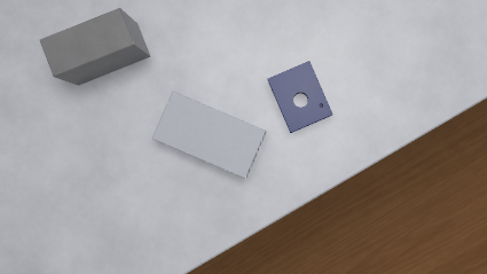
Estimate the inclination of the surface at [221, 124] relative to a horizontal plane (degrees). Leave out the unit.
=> 0
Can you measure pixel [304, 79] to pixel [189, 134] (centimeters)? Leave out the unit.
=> 14.1
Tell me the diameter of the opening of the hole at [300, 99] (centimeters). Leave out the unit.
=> 1.7
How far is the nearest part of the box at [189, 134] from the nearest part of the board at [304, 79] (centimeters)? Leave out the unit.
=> 2.4
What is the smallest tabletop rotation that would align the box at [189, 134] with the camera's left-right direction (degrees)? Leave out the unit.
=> 23
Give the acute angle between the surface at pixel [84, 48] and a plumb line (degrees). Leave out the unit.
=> 90
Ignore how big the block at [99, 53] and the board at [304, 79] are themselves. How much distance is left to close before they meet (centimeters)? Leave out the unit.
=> 13.7
